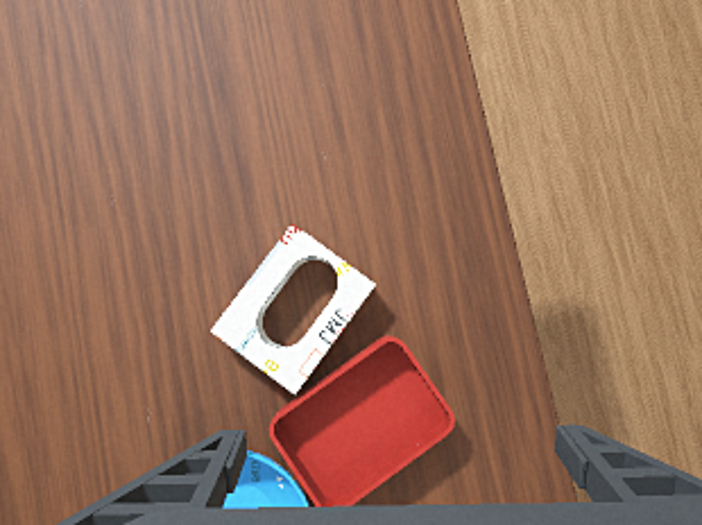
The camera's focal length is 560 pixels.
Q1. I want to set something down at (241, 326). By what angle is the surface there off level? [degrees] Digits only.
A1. 0

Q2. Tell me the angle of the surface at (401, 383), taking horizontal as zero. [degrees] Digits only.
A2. 0

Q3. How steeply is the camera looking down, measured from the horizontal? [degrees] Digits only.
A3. 85

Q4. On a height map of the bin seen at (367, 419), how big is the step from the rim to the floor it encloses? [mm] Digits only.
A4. 28

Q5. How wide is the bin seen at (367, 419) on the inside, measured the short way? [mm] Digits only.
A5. 81

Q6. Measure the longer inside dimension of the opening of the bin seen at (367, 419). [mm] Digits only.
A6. 119

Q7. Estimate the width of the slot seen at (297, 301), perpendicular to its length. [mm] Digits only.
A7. 41

